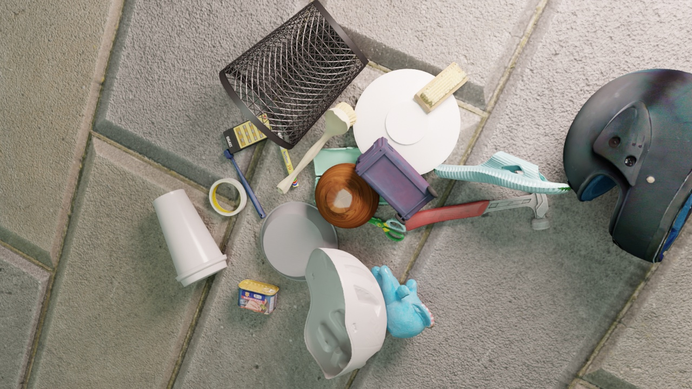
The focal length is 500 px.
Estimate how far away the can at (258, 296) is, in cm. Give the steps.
Edges: (238, 292), (276, 301)
True span across the line of sight ≈ 9.8 cm
Span in pixels = √((276 − 238)² + (301 − 292)²) = 39 px
Distance = focal length × true span ÷ span in pixels = 500 × 9.8 ÷ 39 = 125.6 cm
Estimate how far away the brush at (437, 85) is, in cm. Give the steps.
Edges: (419, 105), (462, 69)
True span across the line of sight ≈ 11.5 cm
Span in pixels = √((462 − 419)² + (105 − 69)²) = 56 px
Distance = focal length × true span ÷ span in pixels = 500 × 11.5 ÷ 56 = 102.7 cm
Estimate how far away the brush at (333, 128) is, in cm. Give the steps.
Edges: (353, 108), (277, 185)
True span across the line of sight ≈ 23.9 cm
Span in pixels = √((353 − 277)² + (185 − 108)²) = 108 px
Distance = focal length × true span ÷ span in pixels = 500 × 23.9 ÷ 108 = 110.6 cm
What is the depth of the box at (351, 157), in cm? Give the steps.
Edges: (315, 179), (388, 204)
True span across the line of sight ≈ 17.3 cm
Span in pixels = √((388 − 315)² + (204 − 179)²) = 77 px
Distance = focal length × true span ÷ span in pixels = 500 × 17.3 ÷ 77 = 112.3 cm
